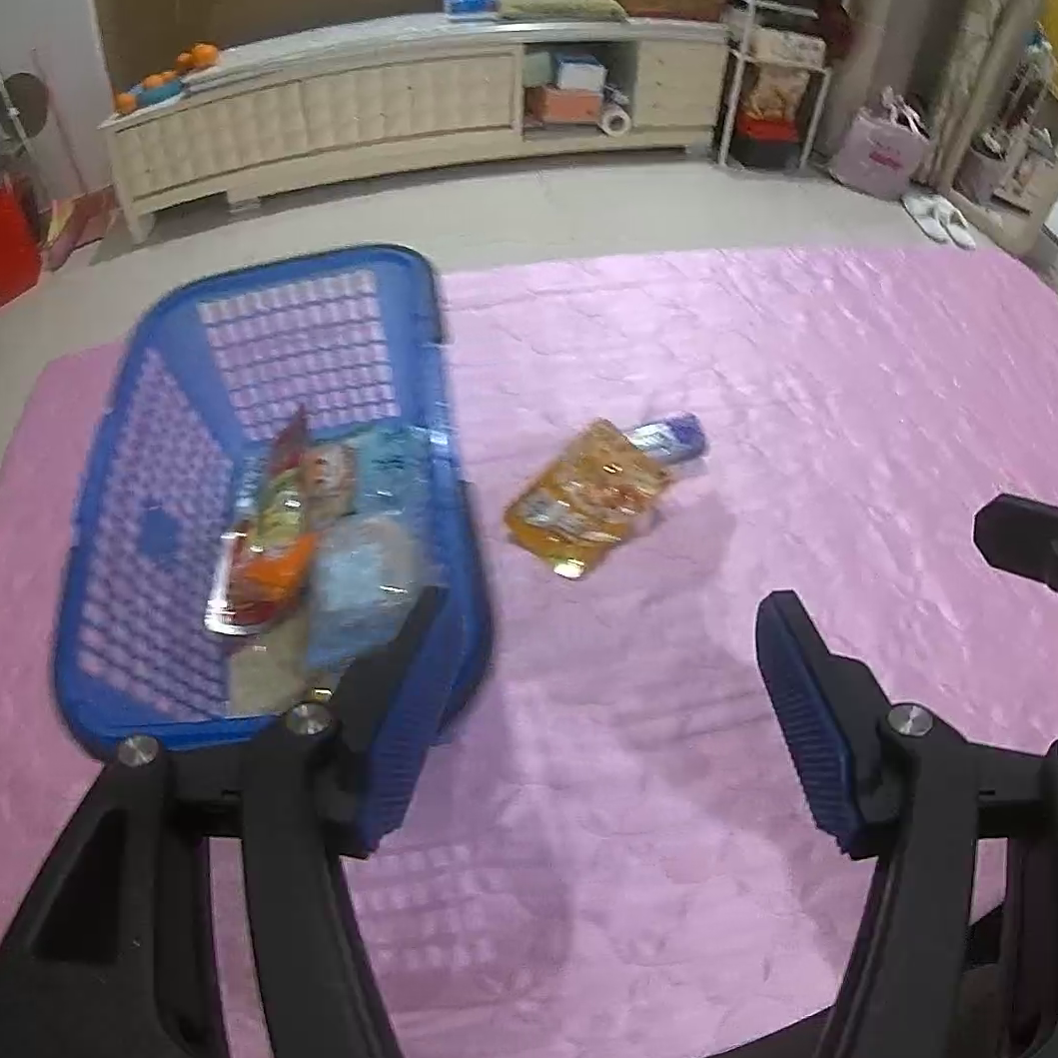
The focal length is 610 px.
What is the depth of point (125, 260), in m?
1.218
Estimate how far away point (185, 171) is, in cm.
119.4
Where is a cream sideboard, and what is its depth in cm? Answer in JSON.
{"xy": [396, 98], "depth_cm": 129.0}
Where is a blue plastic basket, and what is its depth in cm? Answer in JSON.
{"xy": [138, 528], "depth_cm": 22.9}
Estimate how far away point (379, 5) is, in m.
1.338
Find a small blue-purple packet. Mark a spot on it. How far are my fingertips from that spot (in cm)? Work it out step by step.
Where the fingertips would meet: at (604, 597), depth ≈ 13.1 cm
Small blue-purple packet: at (671, 438), depth ≈ 38.2 cm
Ahead = object depth - fingertip depth = 38.2 - 13.1 = 25.1 cm
Right of the fingertips ≈ 4.2 cm
Down from the fingertips ≈ -3.5 cm
Distance = sqrt(ahead^2 + right^2 + down^2) = sqrt(25.1^2 + 4.2^2 + (-3.5)^2) = 25.7 cm
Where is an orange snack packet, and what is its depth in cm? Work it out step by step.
Position in the image: (589, 494)
Edges: (534, 555), (643, 449)
Apparent size = sqrt((643 - 534)^2 + (555 - 449)^2) = 152 px
True size ≈ 9.1 cm
Distance = focal length * true size / apparent size = 610 * 9.1 / 152 = 36.5 cm
